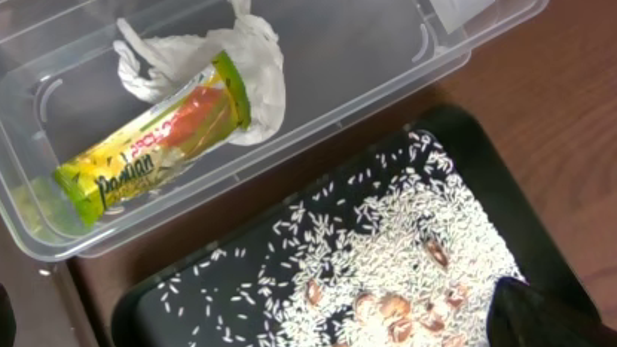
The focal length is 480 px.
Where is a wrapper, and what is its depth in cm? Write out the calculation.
Pixel: (150, 149)
Edges: (73, 203), (242, 84)
Span in pixels = sqrt((242 - 73)^2 + (203 - 84)^2) = 207 px
Actual span: about 13.1 cm
Distance = focal length * actual span / span in pixels = 480 * 13.1 / 207 = 30.4 cm
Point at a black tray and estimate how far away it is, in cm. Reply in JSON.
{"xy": [147, 335], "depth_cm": 31.5}
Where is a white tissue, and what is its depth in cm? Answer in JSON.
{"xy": [177, 54], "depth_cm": 31.9}
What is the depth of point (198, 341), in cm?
31.7
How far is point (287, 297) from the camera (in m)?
0.327
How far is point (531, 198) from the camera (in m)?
0.360
